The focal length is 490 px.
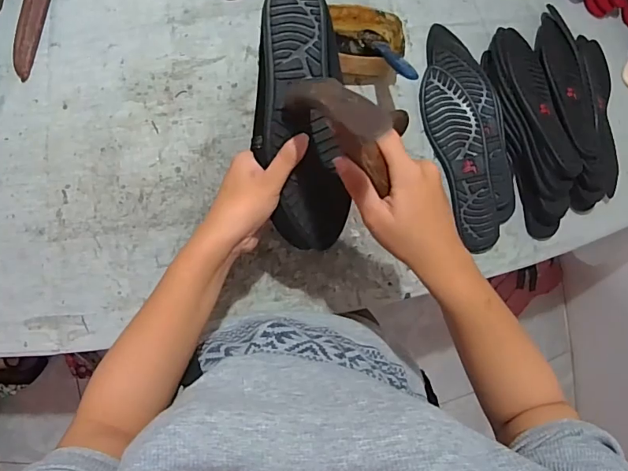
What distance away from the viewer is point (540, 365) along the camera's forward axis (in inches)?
14.76

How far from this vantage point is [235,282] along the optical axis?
0.555 m

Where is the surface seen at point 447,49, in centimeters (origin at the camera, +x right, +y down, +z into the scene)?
(19.3, -25.3, 62.9)

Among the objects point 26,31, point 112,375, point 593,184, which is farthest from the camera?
point 593,184

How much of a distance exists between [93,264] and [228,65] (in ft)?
0.997

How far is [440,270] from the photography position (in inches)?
14.07

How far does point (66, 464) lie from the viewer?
0.886 feet

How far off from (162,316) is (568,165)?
523mm

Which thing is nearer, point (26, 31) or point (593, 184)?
point (26, 31)

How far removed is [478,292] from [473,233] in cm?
25.3

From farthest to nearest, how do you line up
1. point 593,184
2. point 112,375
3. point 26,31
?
point 593,184 > point 26,31 > point 112,375

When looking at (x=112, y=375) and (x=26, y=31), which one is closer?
(x=112, y=375)

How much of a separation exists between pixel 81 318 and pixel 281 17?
0.404 metres

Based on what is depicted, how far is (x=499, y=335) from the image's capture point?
0.363 m

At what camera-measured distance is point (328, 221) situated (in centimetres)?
44.2

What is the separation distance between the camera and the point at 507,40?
0.624 meters

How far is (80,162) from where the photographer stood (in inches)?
21.28

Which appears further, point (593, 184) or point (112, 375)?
point (593, 184)

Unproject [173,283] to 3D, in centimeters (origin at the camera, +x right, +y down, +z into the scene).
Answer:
(-11.2, 4.1, 38.1)

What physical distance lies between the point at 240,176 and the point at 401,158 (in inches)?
5.59

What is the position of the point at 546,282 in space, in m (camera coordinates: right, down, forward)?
(0.725, 0.174, 1.398)

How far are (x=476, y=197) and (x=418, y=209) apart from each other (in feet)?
0.947

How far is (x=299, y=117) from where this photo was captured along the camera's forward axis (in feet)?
1.359
